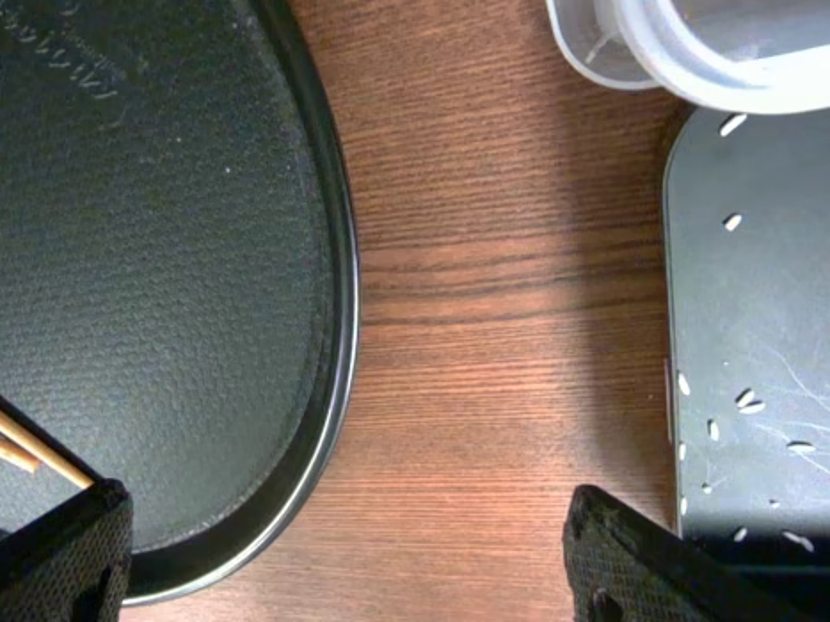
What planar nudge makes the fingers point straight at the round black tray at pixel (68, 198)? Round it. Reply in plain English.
11 centimeters left and 2 centimeters up, roughly.
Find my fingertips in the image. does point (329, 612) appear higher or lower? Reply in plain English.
In the image, point (329, 612) appears lower than the fingertips.
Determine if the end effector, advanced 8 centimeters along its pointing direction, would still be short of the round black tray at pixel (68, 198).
Yes
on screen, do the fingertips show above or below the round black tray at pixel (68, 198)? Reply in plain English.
The fingertips appear below the round black tray at pixel (68, 198) in the picture.
